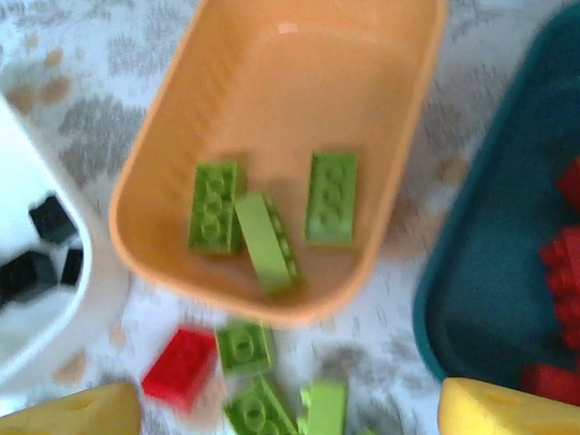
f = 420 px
### Would the centre of the photo get closer to the black square lego at (53, 224) if the black square lego at (53, 224) were nudged slightly leftward?
no

### Judging by the camera image, is 'the gripper is not to the right of the small black square brick at (25, 278)' true or false?
false

### To centre the black square lego at (53, 224) in the shot, which way should the camera pan, right or left?
left

